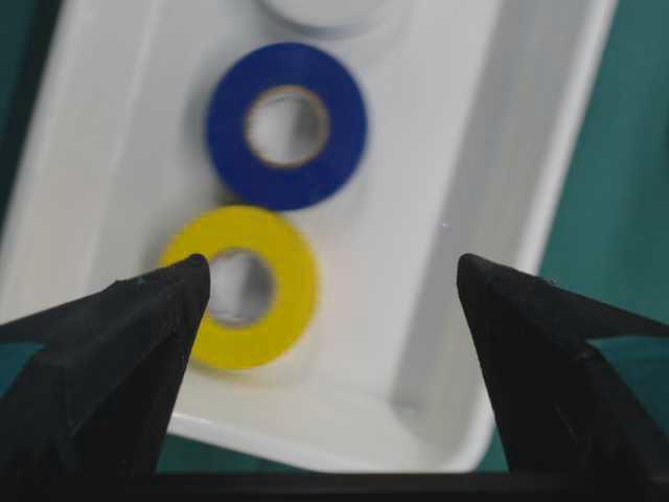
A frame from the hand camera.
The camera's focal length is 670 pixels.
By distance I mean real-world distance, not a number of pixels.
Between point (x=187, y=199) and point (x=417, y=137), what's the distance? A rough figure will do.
5 in
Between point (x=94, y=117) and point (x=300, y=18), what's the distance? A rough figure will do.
4 in
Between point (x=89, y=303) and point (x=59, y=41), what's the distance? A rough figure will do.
8 in
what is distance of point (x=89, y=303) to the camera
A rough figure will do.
5 in
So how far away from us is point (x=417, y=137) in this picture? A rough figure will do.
13 in
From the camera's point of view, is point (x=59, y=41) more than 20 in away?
No
